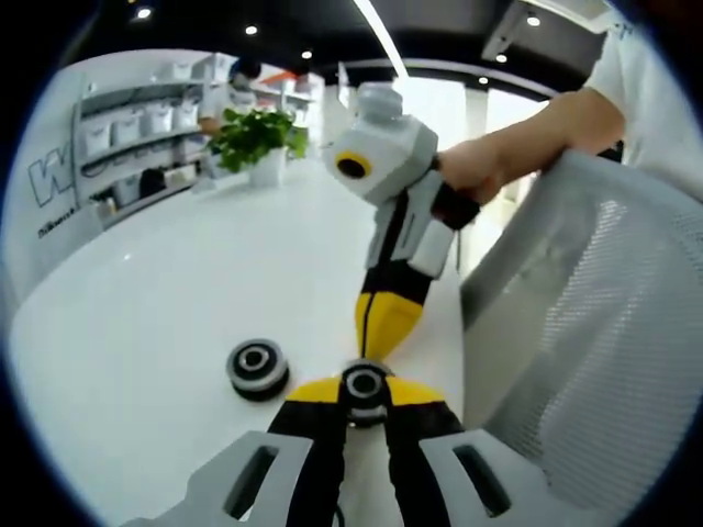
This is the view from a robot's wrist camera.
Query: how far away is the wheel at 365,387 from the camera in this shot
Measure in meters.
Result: 0.122 meters
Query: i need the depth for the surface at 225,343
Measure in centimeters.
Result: 16.4 centimeters
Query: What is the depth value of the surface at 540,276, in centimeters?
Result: 15.3 centimeters
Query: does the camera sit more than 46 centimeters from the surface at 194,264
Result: no
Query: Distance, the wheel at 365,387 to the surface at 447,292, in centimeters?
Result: 14.3 centimeters
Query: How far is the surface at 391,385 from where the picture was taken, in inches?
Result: 4.1 inches
